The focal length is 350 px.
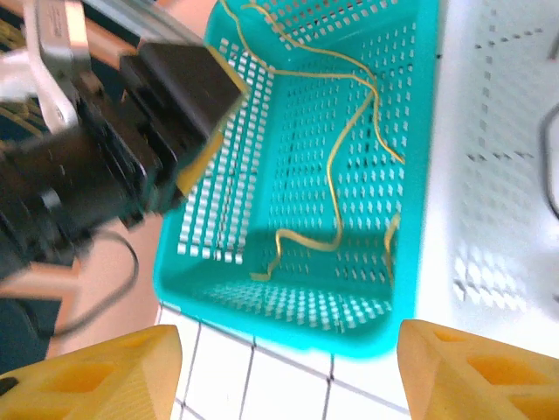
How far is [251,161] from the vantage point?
0.411m

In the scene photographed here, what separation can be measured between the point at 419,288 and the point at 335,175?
0.639 feet

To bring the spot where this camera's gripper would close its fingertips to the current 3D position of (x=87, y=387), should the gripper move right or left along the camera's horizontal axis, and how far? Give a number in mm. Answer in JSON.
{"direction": "left", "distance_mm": 43}

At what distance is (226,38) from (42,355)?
1.581 feet

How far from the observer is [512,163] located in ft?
0.782

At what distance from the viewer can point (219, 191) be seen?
1.264 feet

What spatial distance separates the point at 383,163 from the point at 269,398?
0.842 feet

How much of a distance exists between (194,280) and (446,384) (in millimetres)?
305

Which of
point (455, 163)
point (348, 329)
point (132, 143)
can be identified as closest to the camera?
point (132, 143)

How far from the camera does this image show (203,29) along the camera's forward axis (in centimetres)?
56.5

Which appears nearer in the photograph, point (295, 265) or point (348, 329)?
point (348, 329)

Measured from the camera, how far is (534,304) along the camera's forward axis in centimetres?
21.9

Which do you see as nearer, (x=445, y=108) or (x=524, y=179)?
(x=445, y=108)

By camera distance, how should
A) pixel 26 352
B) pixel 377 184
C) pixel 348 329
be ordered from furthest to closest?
pixel 26 352
pixel 377 184
pixel 348 329

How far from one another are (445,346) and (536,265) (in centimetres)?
19.7

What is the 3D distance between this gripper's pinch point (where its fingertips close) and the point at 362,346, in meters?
0.108

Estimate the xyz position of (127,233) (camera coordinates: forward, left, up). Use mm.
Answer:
(538, 238, -31)

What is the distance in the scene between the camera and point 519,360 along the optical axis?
0.068m

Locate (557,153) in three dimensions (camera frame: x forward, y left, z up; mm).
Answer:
(230, -187, 40)

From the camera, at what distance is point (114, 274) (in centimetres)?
52.9

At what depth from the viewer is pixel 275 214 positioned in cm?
39.3

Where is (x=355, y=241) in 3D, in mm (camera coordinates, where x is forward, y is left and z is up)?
(319, -71, -25)

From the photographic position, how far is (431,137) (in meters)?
0.188

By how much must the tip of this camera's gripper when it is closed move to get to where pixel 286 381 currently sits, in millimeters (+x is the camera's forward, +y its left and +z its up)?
(242, -5, -129)

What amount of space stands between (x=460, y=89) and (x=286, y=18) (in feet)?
0.884

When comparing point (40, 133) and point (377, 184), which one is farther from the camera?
point (40, 133)

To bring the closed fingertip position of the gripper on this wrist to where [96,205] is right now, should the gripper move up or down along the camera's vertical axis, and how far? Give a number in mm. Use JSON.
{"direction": "up", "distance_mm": 39}
